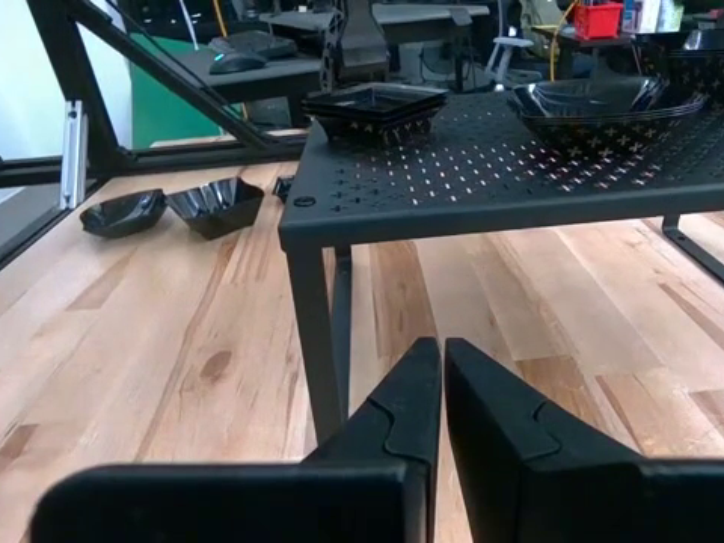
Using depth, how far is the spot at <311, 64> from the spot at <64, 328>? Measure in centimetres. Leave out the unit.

92.4

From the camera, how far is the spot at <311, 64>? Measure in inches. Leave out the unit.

45.5

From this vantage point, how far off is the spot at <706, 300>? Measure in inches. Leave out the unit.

13.6

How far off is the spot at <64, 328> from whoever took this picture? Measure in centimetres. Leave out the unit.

40.9

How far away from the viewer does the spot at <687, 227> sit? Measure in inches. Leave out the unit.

17.4

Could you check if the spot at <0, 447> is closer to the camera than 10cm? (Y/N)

N

